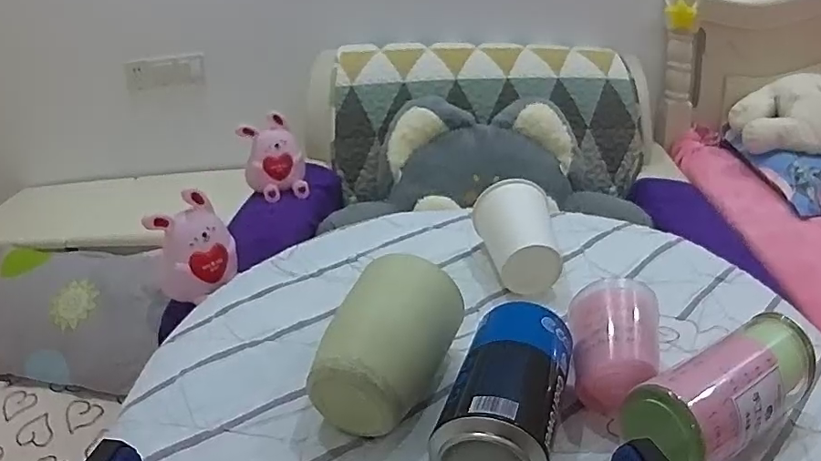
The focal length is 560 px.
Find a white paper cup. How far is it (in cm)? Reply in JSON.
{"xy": [517, 235], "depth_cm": 43.4}
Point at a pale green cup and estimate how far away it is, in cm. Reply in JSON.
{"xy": [385, 353], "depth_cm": 31.1}
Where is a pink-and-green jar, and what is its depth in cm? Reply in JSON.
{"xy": [722, 395], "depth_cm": 24.6}
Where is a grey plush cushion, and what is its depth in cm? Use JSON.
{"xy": [482, 148], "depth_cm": 98.8}
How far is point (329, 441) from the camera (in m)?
0.325
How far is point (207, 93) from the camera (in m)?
1.343
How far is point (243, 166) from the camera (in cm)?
144.2
